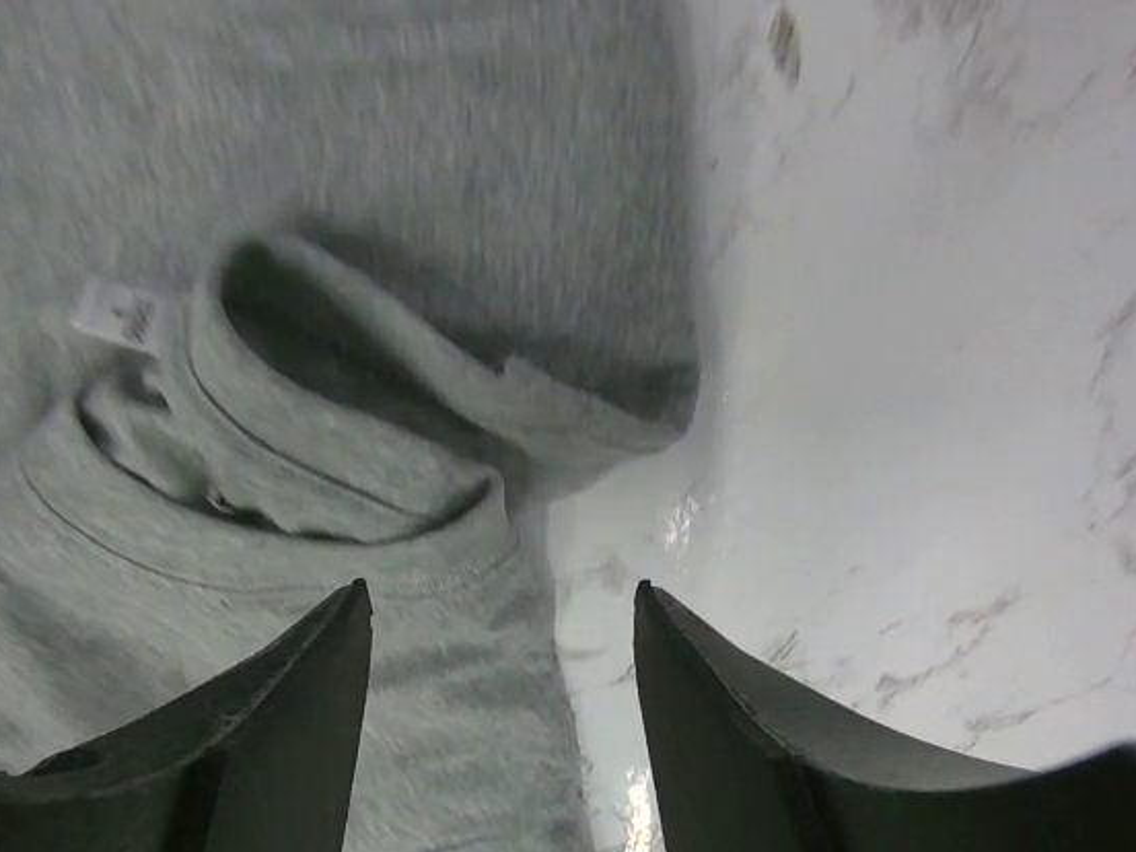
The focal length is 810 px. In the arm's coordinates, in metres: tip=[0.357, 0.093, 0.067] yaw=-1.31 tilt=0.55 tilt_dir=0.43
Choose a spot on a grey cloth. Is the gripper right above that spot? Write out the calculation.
Grey cloth: at (457, 334)
Going straight down, the gripper lands at: (519, 529)
Offset right in the image ~ -0.014 m
Offset up in the image ~ 0.044 m
Image right, in the arm's axes = (cos(yaw), sin(yaw)) = (cos(-1.31), sin(-1.31)) = (0.258, -0.966)
Image up, in the arm's axes = (-sin(yaw), cos(yaw)) = (0.966, 0.258)
Move = offset right * image right + offset up * image up = -0.014 * (0.258, -0.966) + 0.044 * (0.966, 0.258) = (0.039, 0.025) m
Target = tip + move = (0.357, 0.093) + (0.039, 0.025) = (0.396, 0.118) m
Length of the move = sqrt(0.039**2 + 0.025**2) = 0.046 m
Lined up (within 0.02 m)? 0.046 >= 0.02, so no
